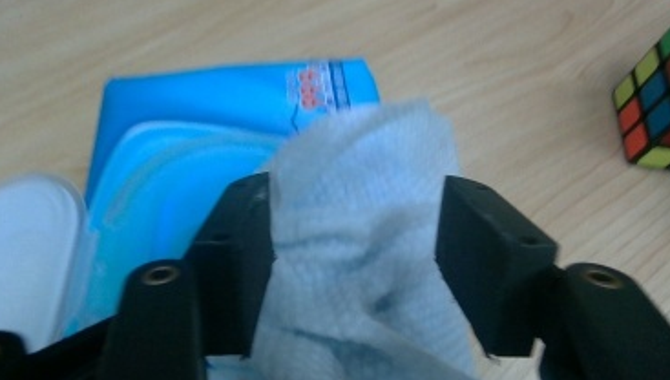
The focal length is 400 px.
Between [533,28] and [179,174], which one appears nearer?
[179,174]

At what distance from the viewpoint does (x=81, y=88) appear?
0.812 ft

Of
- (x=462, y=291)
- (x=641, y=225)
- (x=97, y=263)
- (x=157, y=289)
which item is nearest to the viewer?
(x=157, y=289)

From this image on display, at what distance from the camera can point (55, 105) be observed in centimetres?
24.0

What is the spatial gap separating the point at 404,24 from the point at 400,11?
0.045 ft

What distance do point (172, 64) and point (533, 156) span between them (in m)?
0.231

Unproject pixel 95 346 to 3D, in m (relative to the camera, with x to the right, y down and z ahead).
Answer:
(-0.040, 0.026, 0.063)

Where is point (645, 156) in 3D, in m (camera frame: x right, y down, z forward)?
(0.166, -0.018, 0.217)

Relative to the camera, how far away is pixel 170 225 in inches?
4.73

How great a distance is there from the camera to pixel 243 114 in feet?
0.502

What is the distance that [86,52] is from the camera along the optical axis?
265 millimetres

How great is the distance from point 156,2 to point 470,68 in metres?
0.231

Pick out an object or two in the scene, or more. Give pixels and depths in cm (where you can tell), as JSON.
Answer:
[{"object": "crumpled white wipe", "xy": [362, 276]}, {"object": "blue wet-wipe pack", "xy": [207, 112], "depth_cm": 15.2}, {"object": "cube", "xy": [669, 92], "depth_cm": 20.4}]

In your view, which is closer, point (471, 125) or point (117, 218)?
point (117, 218)

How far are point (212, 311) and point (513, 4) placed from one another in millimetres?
312

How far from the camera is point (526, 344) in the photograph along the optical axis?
3.06 inches

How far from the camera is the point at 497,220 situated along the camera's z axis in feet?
0.265

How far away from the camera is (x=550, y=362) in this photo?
6.9cm
